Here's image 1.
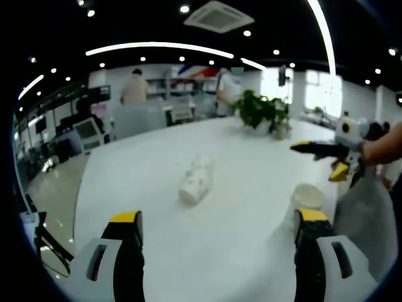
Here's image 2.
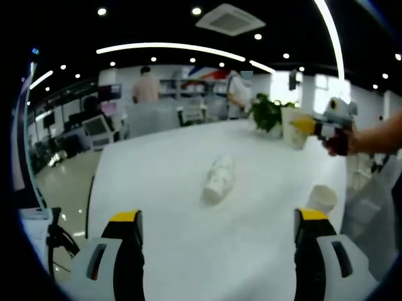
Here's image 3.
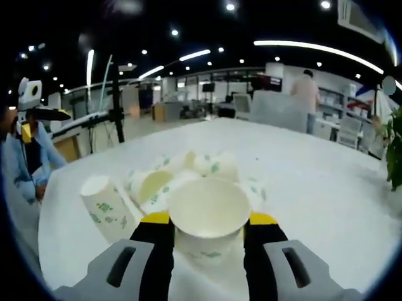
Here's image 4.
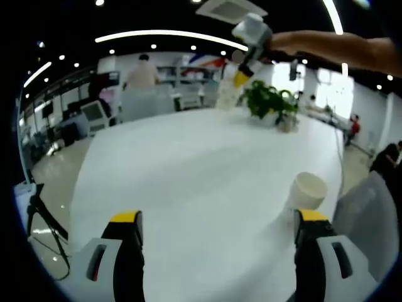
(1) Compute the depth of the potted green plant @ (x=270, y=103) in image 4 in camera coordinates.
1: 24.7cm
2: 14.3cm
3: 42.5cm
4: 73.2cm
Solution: 4
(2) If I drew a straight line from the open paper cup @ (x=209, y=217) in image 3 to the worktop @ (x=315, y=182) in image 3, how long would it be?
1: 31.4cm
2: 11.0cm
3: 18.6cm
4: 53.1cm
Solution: 1
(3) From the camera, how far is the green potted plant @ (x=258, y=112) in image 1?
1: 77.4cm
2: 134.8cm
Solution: 1
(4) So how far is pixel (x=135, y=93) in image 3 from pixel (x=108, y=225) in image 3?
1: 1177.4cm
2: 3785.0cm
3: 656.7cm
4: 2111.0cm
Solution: 3
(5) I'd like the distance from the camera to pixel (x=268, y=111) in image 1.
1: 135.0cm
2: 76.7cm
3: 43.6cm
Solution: 2
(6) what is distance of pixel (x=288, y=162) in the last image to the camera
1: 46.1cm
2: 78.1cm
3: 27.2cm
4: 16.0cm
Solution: 1
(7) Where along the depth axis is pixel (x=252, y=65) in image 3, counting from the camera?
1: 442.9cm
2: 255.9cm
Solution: 1
